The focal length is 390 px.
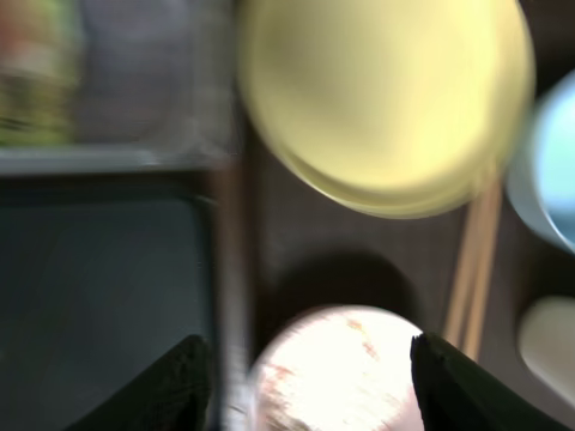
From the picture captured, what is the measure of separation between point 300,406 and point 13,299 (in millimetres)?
185

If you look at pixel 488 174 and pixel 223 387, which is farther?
pixel 488 174

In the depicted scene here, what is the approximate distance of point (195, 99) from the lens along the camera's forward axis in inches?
9.35

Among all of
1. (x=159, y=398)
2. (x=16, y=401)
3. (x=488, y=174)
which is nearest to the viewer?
(x=159, y=398)

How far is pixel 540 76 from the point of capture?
269mm

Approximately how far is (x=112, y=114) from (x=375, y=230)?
7.03 inches

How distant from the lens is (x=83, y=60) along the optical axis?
9.06 inches

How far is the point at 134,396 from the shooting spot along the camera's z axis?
6.7cm

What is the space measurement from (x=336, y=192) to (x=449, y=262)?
3.87 inches

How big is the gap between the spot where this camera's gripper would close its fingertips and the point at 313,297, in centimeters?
16.4

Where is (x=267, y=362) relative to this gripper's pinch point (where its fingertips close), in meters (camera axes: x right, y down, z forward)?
(-0.016, 0.058, 0.148)

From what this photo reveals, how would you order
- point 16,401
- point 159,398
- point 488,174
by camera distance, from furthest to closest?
1. point 488,174
2. point 16,401
3. point 159,398

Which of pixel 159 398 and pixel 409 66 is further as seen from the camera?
pixel 409 66

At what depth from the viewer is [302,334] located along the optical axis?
0.247 metres

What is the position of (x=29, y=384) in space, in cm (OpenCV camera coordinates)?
(-15.2, 10.0, 23.5)

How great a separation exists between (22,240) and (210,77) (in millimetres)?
145

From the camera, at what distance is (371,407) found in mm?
260

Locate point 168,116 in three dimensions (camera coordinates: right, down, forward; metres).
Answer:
(-0.071, -0.059, 0.236)

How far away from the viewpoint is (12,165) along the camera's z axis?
226mm

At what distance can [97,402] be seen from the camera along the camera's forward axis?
0.788ft

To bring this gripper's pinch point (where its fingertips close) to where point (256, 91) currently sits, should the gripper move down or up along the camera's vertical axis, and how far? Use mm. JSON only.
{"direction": "up", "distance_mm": 108}

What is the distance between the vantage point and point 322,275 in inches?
10.12

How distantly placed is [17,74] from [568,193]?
36.8cm

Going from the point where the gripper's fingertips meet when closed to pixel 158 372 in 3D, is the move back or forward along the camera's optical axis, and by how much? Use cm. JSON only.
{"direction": "back", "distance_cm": 1.9}

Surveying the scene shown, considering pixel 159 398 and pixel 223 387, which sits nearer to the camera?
pixel 159 398

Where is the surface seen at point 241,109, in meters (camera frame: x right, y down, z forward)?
(-0.028, -0.065, 0.241)

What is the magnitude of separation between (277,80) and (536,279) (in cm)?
23.4
